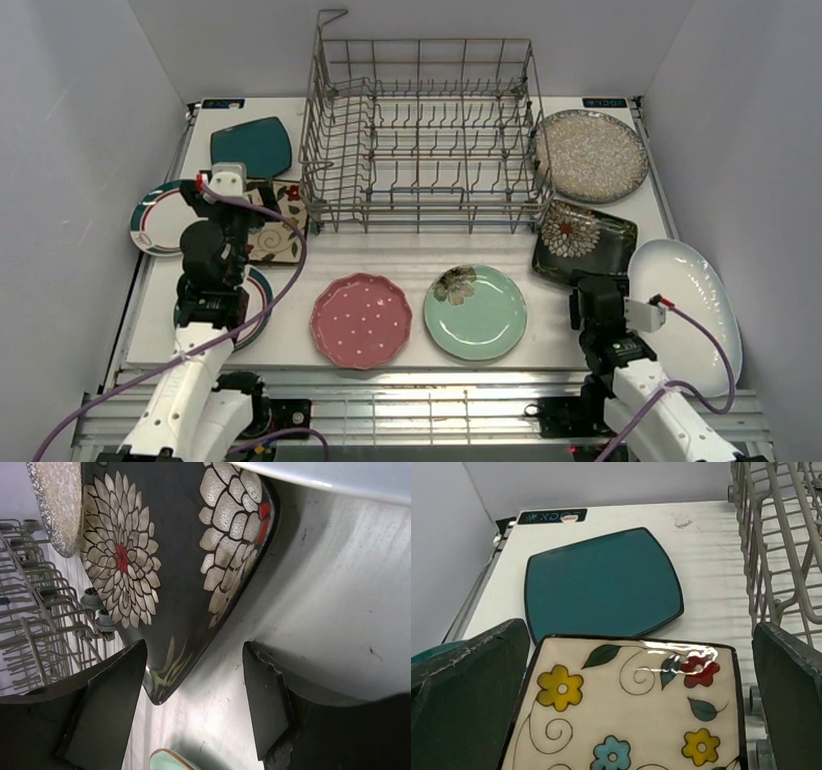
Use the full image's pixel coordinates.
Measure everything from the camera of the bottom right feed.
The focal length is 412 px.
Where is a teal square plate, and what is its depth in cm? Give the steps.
Pixel: (603, 583)
Edges: (525, 608), (676, 573)
Apparent size = √((676 - 525)² + (608 - 573)²) = 155 px
Physical size ≈ 18.6 cm
Distance from the camera = focal length × physical size / apparent size = 412 × 18.6 / 155 = 49.4 cm
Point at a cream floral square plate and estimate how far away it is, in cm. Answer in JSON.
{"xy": [629, 731], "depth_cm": 37.3}
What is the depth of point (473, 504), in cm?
62.8
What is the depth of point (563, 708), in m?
0.389
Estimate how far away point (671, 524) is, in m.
0.607
